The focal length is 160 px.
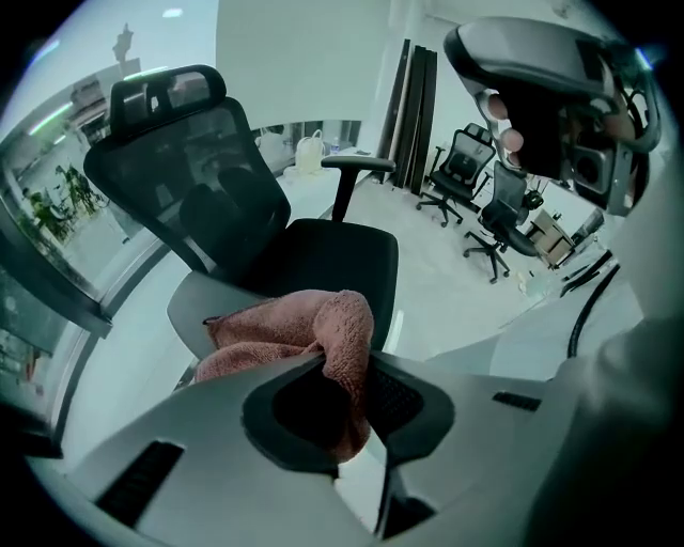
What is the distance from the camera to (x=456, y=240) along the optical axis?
5.180 feet

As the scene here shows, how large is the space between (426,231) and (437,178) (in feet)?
2.006

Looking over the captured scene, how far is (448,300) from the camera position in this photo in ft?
3.656

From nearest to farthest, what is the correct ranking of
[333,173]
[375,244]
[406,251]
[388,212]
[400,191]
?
[375,244]
[333,173]
[406,251]
[388,212]
[400,191]

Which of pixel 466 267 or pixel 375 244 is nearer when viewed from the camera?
pixel 375 244

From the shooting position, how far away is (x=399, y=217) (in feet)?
5.370

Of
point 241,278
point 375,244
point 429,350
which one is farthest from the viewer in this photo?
point 429,350

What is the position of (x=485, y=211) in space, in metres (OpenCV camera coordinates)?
(1.447, -0.629, 1.252)

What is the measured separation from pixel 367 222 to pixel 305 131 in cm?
96.4

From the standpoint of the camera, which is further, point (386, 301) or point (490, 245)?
point (490, 245)

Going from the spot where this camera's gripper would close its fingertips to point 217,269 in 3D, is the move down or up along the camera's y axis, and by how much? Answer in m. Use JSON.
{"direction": "up", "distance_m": 0.064}

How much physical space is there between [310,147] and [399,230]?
105.7cm

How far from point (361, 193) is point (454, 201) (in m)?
1.277

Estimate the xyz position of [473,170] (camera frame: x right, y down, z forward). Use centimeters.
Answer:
(158.4, -123.9, 142.3)

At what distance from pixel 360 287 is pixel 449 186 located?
5.606ft

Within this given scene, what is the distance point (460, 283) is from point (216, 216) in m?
1.650

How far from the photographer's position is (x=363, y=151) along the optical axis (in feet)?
5.565

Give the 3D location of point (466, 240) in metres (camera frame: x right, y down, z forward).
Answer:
(1.466, -0.381, 1.614)

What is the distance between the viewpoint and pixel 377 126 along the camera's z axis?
59.79 inches

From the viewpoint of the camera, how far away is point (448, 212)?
75.53 inches

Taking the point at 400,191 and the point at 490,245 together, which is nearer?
the point at 490,245

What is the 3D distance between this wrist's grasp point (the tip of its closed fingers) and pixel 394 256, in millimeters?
511

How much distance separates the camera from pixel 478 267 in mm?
1382

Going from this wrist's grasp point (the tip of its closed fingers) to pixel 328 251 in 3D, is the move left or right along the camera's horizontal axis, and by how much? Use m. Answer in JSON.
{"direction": "left", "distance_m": 0.057}

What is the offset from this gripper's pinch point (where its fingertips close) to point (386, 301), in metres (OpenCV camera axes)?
(0.128, 0.035, 0.372)

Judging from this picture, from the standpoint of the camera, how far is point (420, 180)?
1.902 metres

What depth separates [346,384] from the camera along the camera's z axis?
80 mm
